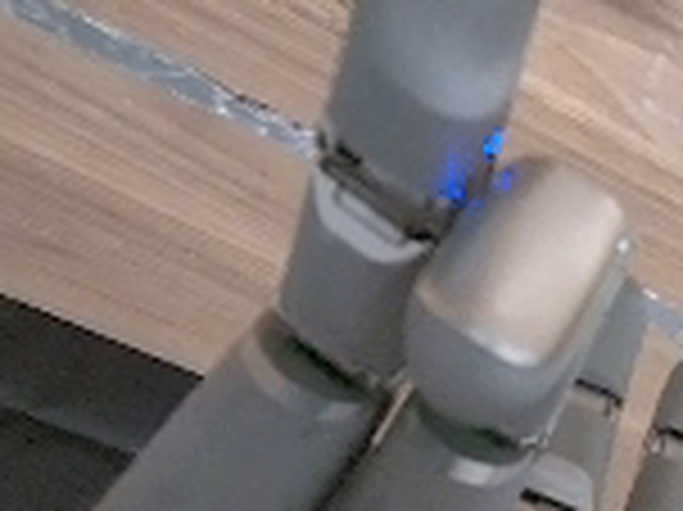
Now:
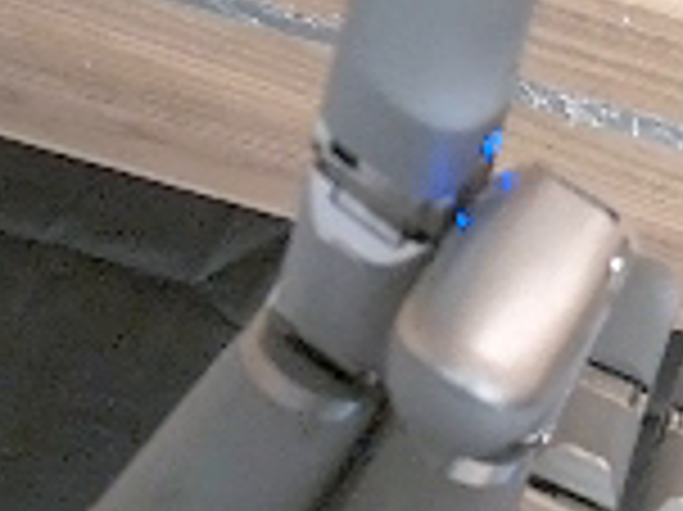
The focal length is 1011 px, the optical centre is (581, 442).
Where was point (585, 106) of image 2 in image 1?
out of view
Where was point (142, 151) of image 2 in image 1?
out of view
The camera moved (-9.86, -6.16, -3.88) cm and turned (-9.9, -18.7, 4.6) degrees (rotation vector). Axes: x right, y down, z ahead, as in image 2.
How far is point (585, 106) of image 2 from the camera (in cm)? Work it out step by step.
In image 1: out of view, so can't triangulate
Estimated depth: about 34.4 cm
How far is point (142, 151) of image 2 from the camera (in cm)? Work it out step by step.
In image 1: out of view, so can't triangulate
Estimated depth: about 51.9 cm
